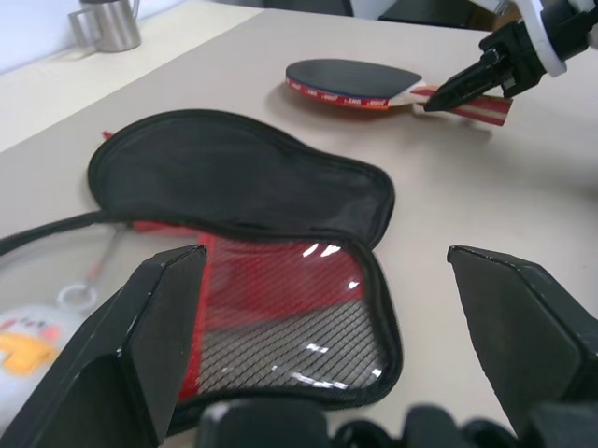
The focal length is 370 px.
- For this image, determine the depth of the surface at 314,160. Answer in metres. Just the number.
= 0.365
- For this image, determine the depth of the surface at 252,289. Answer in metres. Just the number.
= 0.237
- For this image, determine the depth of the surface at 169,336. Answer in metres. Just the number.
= 0.075
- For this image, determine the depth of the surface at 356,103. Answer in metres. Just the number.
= 0.411
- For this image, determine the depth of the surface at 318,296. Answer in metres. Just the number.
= 0.235
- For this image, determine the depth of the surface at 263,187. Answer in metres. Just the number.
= 0.333
